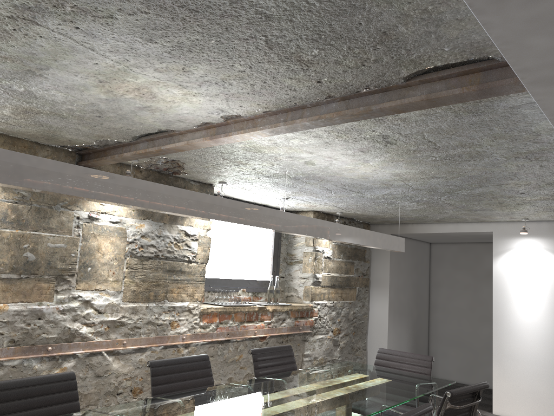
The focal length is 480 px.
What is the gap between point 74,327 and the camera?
3270 mm

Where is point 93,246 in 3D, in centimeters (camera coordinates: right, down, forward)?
(-131, 27, 342)

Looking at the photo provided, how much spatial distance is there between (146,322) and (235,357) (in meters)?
1.09

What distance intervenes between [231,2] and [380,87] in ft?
2.51

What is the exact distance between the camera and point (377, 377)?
341 cm

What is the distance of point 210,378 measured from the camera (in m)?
3.14

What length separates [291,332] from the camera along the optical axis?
5080 mm

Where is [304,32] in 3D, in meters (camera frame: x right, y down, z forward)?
(0.09, -0.55, 1.51)

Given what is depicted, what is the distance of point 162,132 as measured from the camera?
2790 mm

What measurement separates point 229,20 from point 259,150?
1552 mm

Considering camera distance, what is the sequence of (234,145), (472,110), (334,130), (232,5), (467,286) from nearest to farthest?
(232,5) → (472,110) → (334,130) → (234,145) → (467,286)

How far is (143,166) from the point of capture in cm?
373

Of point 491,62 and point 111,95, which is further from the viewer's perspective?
point 111,95

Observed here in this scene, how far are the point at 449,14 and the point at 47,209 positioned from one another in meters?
2.77

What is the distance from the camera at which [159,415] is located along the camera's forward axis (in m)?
2.24

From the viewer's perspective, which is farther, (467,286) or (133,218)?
(467,286)

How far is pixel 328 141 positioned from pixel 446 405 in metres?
1.57

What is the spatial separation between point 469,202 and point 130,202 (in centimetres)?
345

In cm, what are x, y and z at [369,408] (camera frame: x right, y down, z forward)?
(50, 108, 258)

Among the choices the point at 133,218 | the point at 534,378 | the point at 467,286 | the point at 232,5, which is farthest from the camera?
the point at 467,286

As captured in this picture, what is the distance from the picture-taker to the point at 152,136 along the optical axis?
2.85 meters

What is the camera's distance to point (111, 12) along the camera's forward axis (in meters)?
1.46

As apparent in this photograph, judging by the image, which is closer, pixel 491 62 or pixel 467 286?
pixel 491 62
